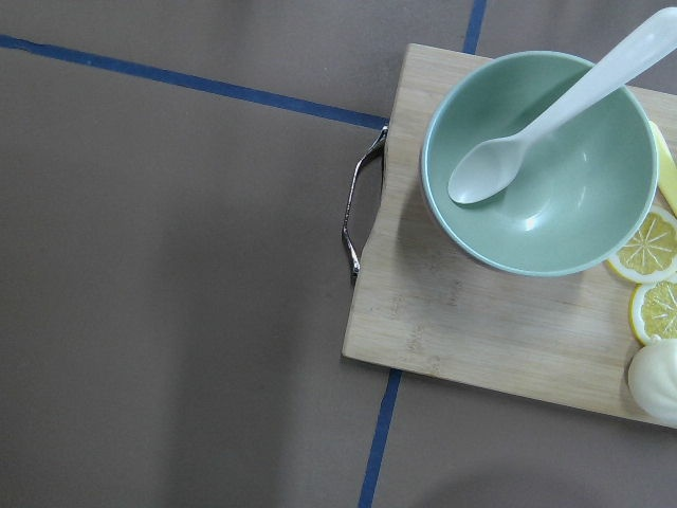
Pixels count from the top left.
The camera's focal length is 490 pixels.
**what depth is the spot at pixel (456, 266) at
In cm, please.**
35.9 cm

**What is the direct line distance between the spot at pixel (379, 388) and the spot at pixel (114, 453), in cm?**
20.6 cm

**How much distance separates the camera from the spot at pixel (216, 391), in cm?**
37.0 cm

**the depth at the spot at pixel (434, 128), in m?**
0.296 m

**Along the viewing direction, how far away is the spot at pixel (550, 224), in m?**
0.330 m

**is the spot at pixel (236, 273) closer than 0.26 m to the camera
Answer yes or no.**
no

